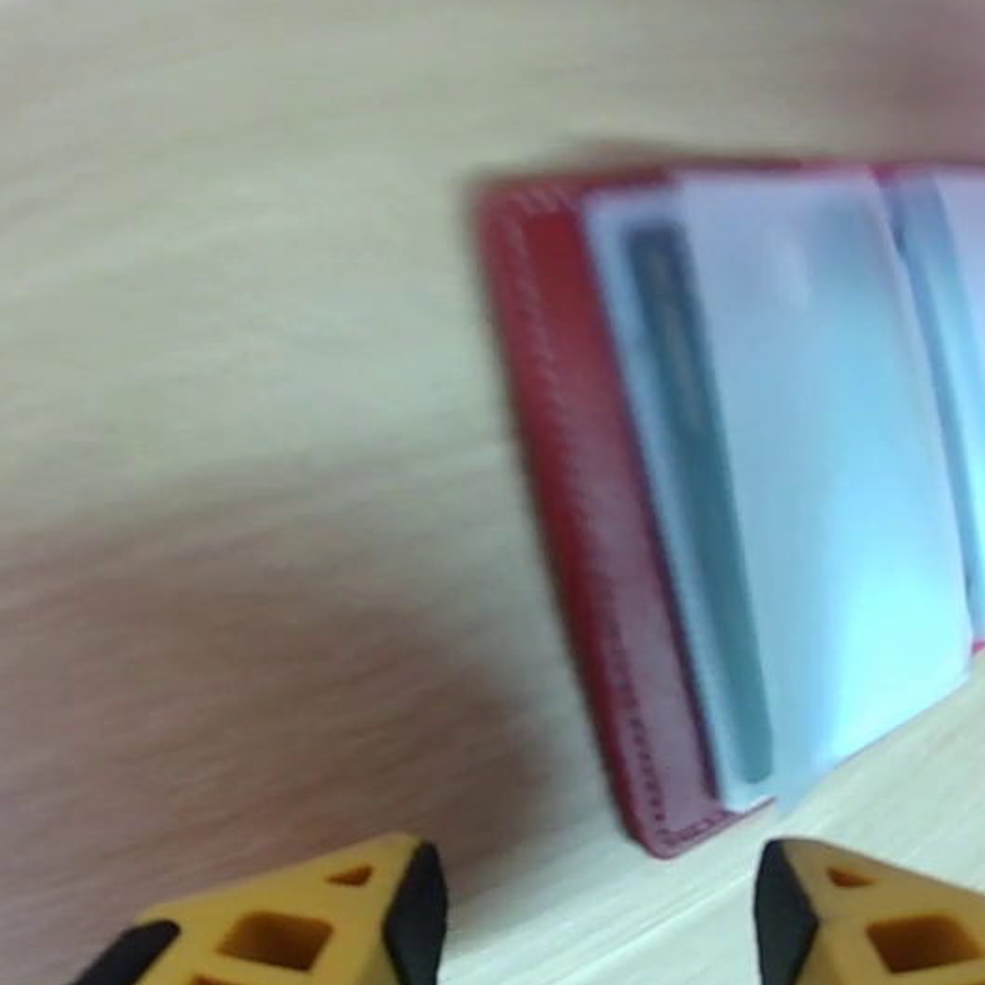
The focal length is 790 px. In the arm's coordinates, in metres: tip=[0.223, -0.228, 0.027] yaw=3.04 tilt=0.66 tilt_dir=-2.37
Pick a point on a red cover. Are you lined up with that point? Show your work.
Red cover: at (531, 220)
Where the gripper would land if lowered straight down: (532, 809)
Gap right in the image ≈ -0.004 m
Gap up in the image ≈ 0.084 m
Image right, in the arm's axes = (cos(yaw), sin(yaw)) = (cos(3.04), sin(3.04)) = (-0.995, 0.101)
Image up, in the arm's axes = (-sin(yaw), cos(yaw)) = (-0.101, -0.995)
Move = gap right · image right + gap up · image up = -0.004 · (-0.995, 0.101) + 0.084 · (-0.101, -0.995) = (-0.005, -0.084) m
Goal = tip + move = (0.223, -0.228) + (-0.005, -0.084) = (0.218, -0.312) m
Length of the move = √((-0.005)² + (-0.084)²) = 0.084 m
Lined up (within 0.02 m)? 0.084 ≥ 0.02, so no
